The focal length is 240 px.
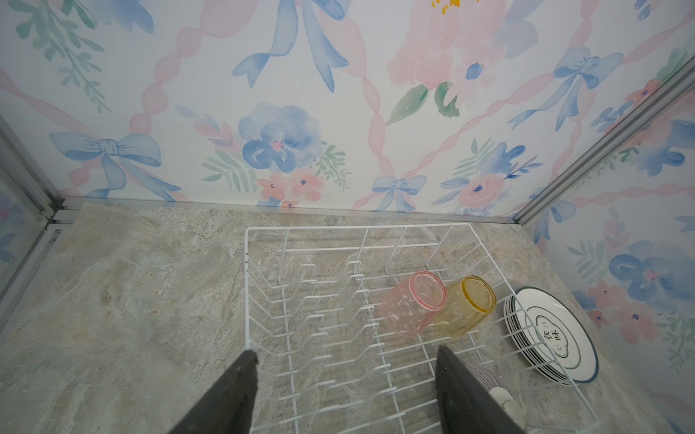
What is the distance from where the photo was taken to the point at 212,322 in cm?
37.6

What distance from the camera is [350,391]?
372 millimetres

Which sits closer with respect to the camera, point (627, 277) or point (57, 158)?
point (57, 158)

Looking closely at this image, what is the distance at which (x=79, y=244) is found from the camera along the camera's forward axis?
0.39 meters

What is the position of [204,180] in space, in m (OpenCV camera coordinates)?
(-0.274, -0.080, 0.486)

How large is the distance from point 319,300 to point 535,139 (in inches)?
24.56

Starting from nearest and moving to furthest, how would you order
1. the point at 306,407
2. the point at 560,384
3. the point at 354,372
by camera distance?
the point at 306,407, the point at 354,372, the point at 560,384

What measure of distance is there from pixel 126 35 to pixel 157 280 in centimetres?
32.1

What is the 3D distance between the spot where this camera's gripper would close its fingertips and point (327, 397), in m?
0.33

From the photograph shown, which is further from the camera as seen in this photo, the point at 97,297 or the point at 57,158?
the point at 57,158

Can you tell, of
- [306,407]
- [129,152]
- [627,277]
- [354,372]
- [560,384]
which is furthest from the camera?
[627,277]

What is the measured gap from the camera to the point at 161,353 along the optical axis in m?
0.34

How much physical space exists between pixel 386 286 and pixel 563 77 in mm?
526

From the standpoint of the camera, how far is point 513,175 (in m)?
0.67

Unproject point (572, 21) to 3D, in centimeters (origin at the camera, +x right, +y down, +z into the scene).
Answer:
(38.9, -31.9, 41.1)

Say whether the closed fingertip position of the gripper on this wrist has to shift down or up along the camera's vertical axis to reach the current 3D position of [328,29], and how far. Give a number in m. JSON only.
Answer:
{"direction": "up", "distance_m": 0.313}

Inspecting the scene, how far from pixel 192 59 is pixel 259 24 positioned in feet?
0.34

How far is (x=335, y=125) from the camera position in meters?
0.46

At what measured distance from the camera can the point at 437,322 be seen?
1.481ft

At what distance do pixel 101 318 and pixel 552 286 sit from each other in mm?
957

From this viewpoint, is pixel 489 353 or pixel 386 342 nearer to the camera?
pixel 386 342

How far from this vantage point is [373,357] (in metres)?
0.41

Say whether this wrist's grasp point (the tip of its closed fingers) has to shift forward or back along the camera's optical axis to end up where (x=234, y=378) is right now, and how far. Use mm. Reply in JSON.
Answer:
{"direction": "back", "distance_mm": 17}

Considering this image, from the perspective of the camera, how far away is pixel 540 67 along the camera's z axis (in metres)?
0.46

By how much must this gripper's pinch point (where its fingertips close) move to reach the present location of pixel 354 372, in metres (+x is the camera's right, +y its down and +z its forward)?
(0.021, 0.173, 0.296)

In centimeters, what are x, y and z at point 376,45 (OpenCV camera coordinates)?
(5.4, -25.9, 37.7)

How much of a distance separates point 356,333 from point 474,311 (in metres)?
0.20
